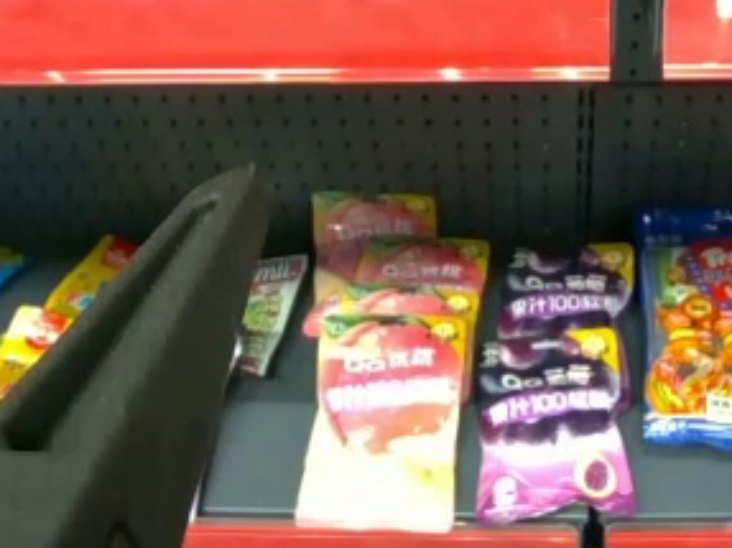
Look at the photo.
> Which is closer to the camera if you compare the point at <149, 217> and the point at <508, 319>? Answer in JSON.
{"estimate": "point at <508, 319>"}
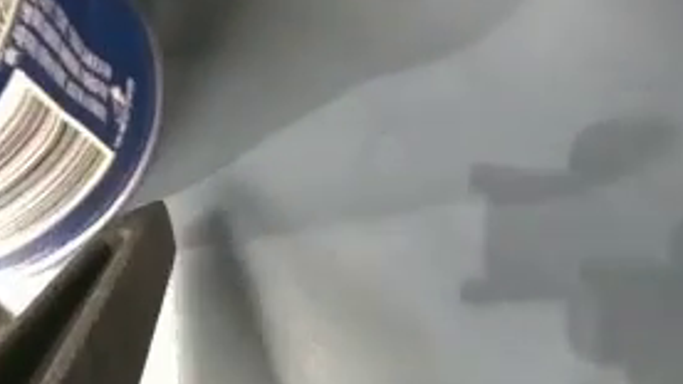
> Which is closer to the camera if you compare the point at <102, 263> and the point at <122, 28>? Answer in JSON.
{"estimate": "point at <102, 263>"}
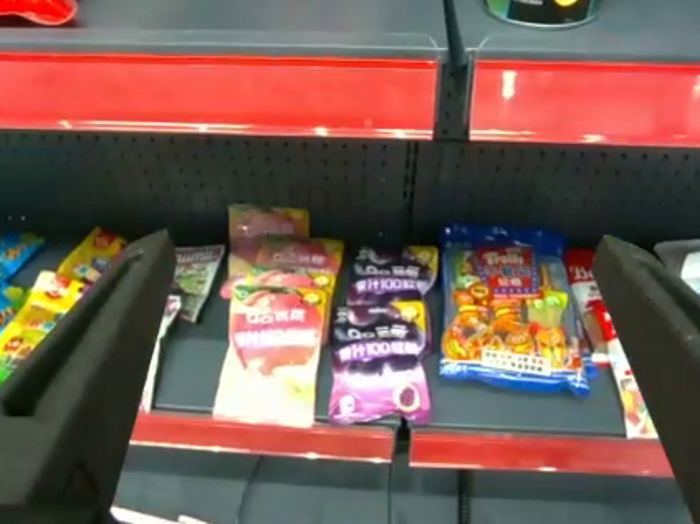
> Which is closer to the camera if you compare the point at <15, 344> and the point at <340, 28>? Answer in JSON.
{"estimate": "point at <340, 28>"}
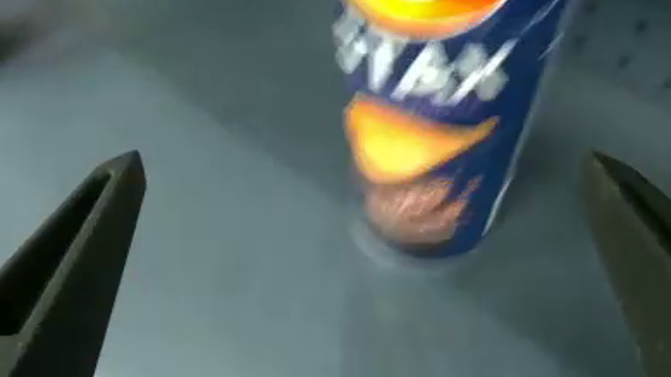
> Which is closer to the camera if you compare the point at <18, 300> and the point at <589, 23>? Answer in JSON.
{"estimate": "point at <18, 300>"}
